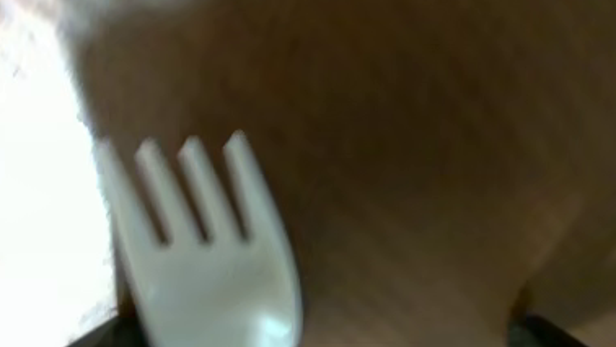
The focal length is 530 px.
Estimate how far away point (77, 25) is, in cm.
6.7
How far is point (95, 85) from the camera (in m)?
0.071
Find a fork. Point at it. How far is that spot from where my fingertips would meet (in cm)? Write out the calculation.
Where the fingertips would meet: pixel (317, 343), depth: about 9.5 cm
Fork: pixel (214, 284), depth: about 8.6 cm
Ahead = object depth - fingertip depth = 8.6 - 9.5 = -0.9 cm
Right of the fingertips: about -1.7 cm
Down from the fingertips: about -1.3 cm
Total distance = sqrt(ahead^2 + right^2 + down^2) = sqrt((-0.9)^2 + (-1.7)^2 + (-1.3)^2) = 2.3 cm
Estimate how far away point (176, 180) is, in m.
0.078
